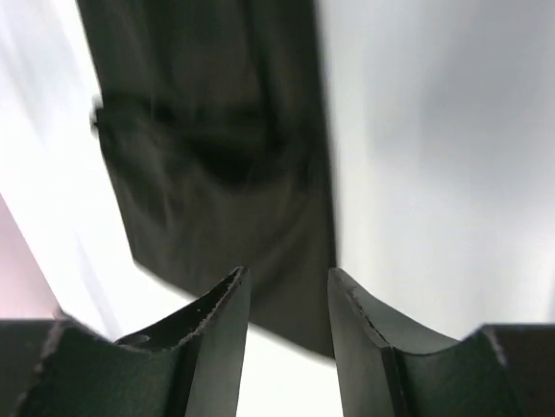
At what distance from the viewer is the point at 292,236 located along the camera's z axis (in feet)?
0.932

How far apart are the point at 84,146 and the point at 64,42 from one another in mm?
110

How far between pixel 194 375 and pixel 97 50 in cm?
33.4

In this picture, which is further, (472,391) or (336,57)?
(336,57)

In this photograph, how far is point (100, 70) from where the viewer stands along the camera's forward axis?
13.30 inches

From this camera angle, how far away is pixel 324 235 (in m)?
0.265

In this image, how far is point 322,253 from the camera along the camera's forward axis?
0.898 ft

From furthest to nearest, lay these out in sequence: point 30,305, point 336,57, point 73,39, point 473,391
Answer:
point 30,305 > point 73,39 > point 336,57 > point 473,391

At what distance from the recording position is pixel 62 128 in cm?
43.7

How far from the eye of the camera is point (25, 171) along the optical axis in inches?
22.31

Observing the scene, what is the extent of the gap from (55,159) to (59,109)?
93mm

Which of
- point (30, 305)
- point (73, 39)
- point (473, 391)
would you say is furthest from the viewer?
point (30, 305)

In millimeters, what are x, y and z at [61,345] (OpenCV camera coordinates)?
(-21, 13, 36)

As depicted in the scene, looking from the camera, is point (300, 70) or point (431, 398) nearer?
point (431, 398)

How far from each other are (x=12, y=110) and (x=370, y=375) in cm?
57.9

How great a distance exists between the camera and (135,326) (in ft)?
1.914

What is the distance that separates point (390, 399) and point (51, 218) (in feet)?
2.125

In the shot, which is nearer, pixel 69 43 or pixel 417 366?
pixel 417 366

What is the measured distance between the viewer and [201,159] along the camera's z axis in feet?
1.004

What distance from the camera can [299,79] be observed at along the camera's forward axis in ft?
0.737

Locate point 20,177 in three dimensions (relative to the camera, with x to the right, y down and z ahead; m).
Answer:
(-0.395, -0.048, 0.591)

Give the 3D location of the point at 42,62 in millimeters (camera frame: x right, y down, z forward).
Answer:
(-243, -150, 399)

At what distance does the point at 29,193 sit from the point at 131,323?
0.850ft
